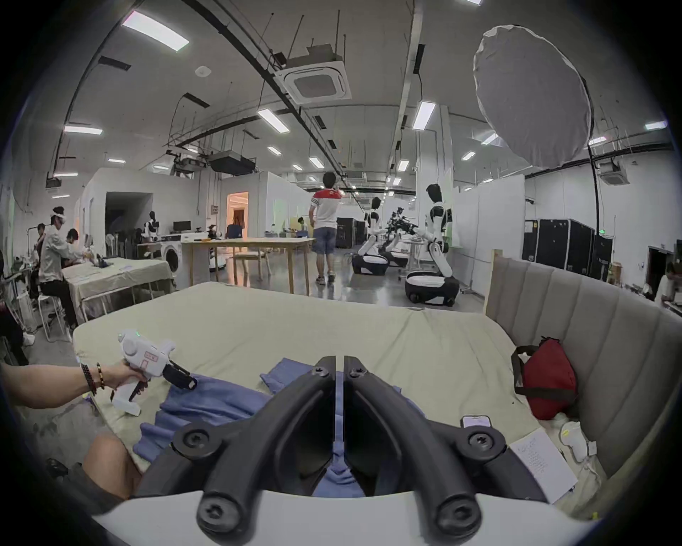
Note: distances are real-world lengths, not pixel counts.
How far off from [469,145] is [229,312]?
9.079 m

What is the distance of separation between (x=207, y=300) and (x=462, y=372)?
1.300 m

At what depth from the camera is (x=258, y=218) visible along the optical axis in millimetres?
6957

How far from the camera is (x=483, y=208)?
8.140 ft

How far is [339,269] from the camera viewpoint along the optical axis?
4551mm

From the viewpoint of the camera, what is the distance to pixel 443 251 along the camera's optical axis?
239.1cm

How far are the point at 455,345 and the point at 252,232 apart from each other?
7.738 metres

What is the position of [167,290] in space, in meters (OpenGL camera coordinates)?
(-1.956, -0.194, -1.714)

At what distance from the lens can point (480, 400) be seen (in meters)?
0.386

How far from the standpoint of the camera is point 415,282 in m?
2.424

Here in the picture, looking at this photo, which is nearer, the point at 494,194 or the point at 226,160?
the point at 494,194

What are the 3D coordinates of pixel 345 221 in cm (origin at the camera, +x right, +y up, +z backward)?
(18.0, 218.9, -835.4)

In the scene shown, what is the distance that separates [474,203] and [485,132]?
539.9cm

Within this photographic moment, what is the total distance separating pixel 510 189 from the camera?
184.8 cm

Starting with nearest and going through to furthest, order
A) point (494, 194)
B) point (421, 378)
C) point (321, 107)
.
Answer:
point (421, 378) < point (494, 194) < point (321, 107)

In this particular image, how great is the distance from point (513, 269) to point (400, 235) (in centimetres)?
422.4

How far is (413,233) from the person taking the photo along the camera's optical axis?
2.294 m

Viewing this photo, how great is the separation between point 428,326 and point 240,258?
3.164 meters

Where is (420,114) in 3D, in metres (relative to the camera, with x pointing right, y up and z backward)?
(1.606, 3.223, -3.072)

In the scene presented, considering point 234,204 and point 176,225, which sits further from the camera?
point 234,204

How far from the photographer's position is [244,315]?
0.896m

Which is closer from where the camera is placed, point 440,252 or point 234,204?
point 440,252

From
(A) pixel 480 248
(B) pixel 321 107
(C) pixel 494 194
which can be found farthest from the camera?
(B) pixel 321 107
